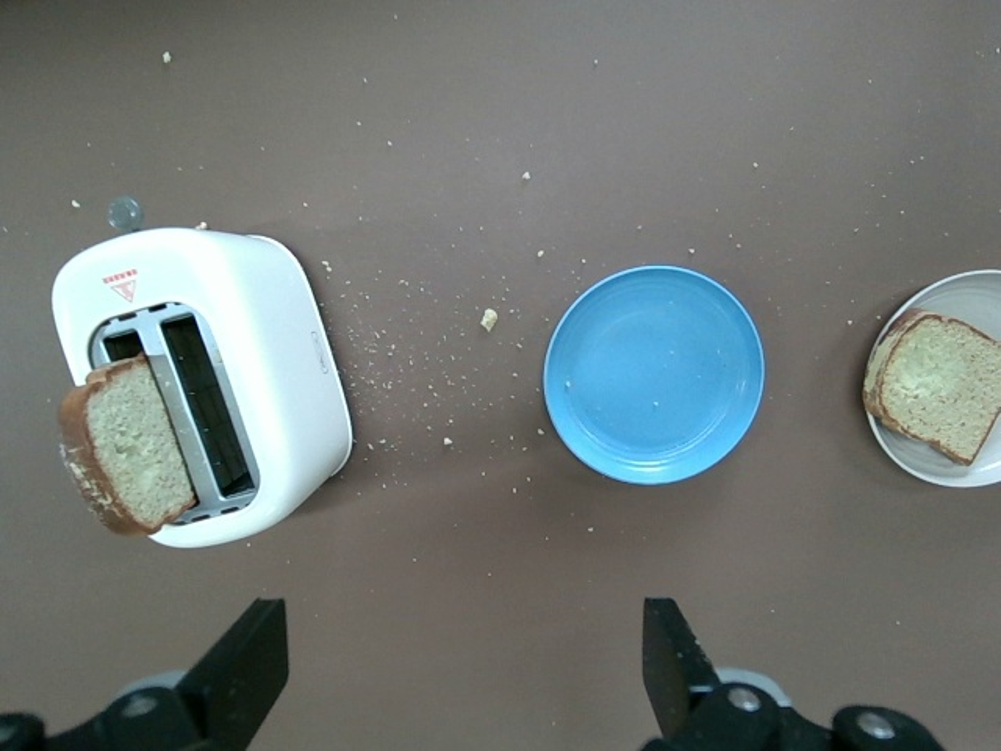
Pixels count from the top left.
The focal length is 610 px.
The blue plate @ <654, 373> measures 19.8 centimetres across.
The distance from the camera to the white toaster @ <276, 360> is 43.3 centimetres.
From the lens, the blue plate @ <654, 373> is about 55.8 centimetres away.
